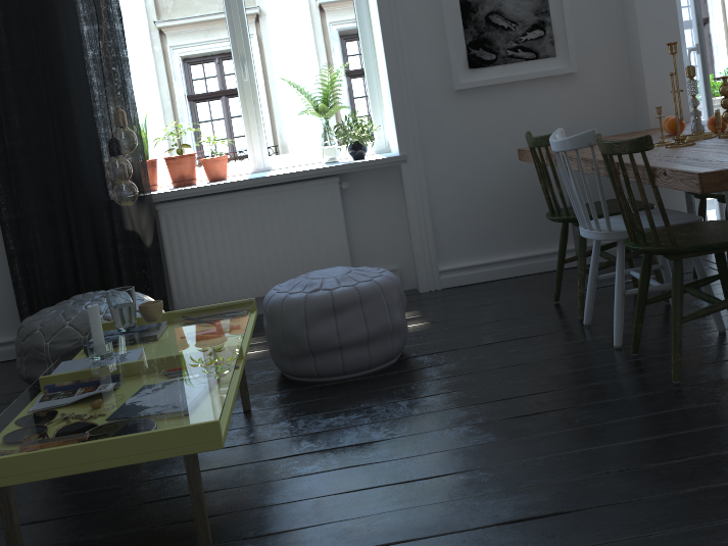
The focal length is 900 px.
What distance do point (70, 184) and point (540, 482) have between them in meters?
3.15

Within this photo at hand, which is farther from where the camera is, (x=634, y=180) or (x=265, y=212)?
(x=265, y=212)

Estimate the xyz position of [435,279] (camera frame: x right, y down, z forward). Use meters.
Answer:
(0.39, 0.03, 4.98)

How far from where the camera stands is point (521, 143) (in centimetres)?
491

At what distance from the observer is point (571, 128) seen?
4.92 meters

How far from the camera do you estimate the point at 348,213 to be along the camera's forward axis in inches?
198

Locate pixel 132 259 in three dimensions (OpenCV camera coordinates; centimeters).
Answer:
(-122, -7, 476)

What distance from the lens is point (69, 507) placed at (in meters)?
2.76

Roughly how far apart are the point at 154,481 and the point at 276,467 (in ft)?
1.26

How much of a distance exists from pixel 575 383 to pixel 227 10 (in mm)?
3161

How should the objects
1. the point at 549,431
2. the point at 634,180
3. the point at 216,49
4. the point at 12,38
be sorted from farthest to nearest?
the point at 216,49 → the point at 12,38 → the point at 634,180 → the point at 549,431

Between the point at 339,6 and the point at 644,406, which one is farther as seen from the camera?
the point at 339,6

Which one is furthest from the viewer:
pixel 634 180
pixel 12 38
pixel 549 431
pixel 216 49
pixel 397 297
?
pixel 216 49

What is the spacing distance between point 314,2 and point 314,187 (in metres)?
1.16

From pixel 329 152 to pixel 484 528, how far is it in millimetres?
3187

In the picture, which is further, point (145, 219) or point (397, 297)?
point (145, 219)

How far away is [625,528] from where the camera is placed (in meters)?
2.13

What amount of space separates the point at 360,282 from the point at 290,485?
116cm

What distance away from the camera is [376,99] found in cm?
529

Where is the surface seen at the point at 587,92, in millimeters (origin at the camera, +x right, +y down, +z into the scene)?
(1239, -998, 4889)

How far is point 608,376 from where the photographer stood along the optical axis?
3168 millimetres

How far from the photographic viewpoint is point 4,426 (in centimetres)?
1000

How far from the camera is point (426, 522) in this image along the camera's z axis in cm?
231
